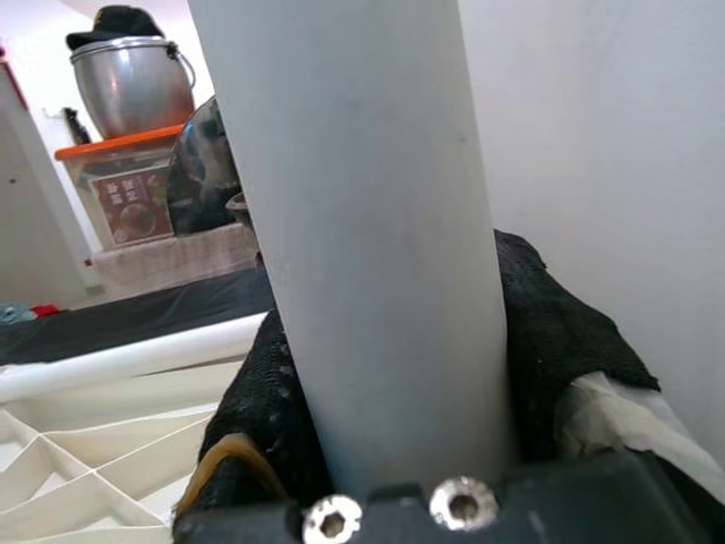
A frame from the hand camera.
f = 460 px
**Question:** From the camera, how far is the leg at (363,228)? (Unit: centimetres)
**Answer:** 5.5 centimetres

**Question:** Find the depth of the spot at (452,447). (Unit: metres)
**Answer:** 0.062 metres

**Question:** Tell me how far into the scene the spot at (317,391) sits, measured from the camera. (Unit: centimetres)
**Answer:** 6.3 centimetres

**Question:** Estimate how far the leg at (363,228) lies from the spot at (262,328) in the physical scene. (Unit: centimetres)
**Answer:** 2.9 centimetres

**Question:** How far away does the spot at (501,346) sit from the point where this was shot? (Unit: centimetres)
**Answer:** 6.4 centimetres

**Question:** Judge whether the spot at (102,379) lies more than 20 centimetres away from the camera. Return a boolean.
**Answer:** true

